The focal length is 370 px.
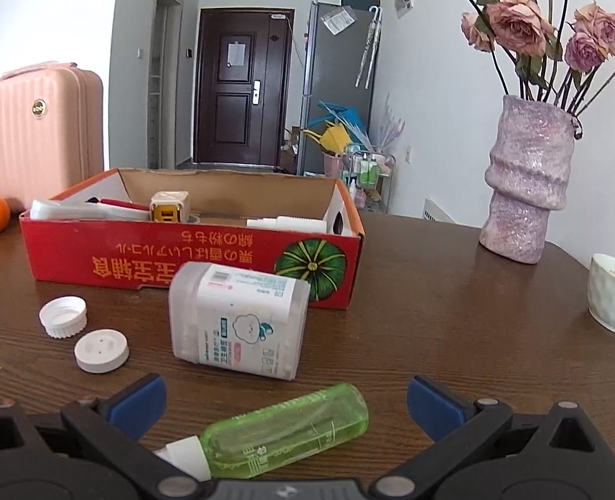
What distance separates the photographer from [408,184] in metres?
1.77

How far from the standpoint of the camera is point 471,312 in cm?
34.3

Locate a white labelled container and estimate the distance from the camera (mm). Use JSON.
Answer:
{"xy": [237, 324], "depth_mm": 212}

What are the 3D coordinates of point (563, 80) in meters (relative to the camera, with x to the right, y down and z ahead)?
(0.364, -0.252, 0.394)

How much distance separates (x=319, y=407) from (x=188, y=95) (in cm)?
461.9

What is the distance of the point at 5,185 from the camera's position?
444 millimetres

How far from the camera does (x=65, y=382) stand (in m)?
0.20

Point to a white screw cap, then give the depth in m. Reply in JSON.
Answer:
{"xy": [63, 317], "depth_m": 0.239}

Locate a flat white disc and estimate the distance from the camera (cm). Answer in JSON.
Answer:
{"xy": [101, 352], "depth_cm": 21.9}

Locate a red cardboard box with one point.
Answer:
[188,262]

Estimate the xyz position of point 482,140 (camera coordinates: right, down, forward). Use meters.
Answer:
(0.547, -0.352, 1.037)

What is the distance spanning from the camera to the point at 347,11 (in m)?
2.51

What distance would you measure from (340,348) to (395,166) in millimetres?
1878

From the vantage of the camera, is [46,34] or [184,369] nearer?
[184,369]

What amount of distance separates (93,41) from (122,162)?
1.08 metres

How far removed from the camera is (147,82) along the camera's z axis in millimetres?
2978

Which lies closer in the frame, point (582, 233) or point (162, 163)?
point (582, 233)

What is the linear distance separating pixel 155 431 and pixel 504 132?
1.803ft

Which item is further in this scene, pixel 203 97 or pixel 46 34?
pixel 203 97

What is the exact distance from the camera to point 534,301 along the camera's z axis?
384 millimetres

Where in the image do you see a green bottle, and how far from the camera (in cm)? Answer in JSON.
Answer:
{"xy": [287, 434], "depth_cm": 16.1}

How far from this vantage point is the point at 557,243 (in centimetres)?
65.0
